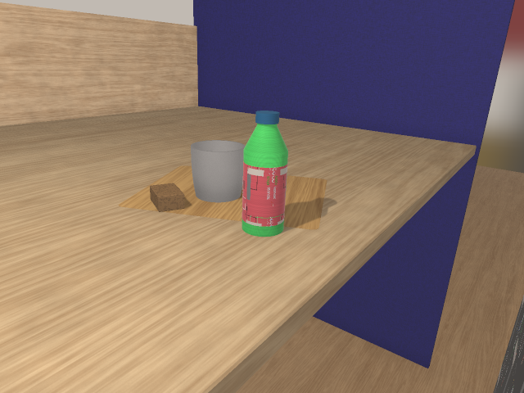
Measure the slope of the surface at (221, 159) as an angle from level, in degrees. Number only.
89

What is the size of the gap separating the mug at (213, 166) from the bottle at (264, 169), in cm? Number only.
7.8

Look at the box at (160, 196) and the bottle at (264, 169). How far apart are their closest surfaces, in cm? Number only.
10.6

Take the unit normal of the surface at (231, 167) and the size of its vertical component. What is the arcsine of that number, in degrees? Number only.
2

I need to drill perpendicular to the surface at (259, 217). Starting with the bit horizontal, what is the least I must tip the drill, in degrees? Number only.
0

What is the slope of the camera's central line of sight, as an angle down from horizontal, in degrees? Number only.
20

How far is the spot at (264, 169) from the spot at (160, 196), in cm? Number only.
18.2

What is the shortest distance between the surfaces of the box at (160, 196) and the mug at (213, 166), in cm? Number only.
2.9

